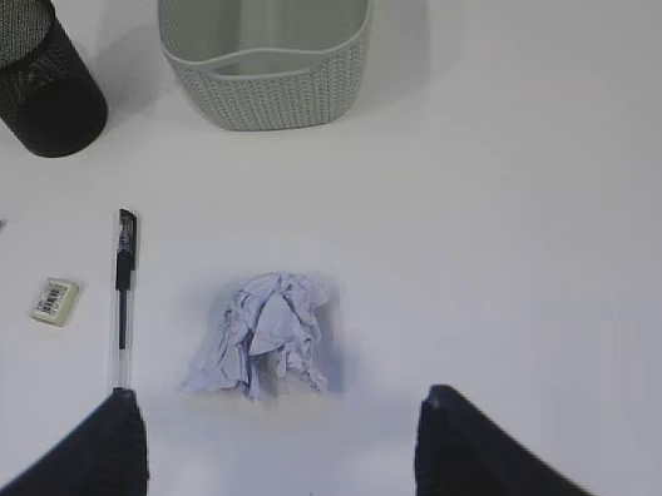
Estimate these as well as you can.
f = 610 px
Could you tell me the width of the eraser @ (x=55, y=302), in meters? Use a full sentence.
Width-wise, the eraser @ (x=55, y=302) comes in at 0.027 meters.
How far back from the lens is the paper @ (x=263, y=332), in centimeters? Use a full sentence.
The camera is separated from the paper @ (x=263, y=332) by 38.6 centimeters.
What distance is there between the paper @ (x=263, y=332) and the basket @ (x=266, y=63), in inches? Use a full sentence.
As the crow flies, the paper @ (x=263, y=332) to the basket @ (x=266, y=63) is 7.1 inches.
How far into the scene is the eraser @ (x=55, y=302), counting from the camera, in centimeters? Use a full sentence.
The eraser @ (x=55, y=302) sits 44.8 centimeters from the camera.
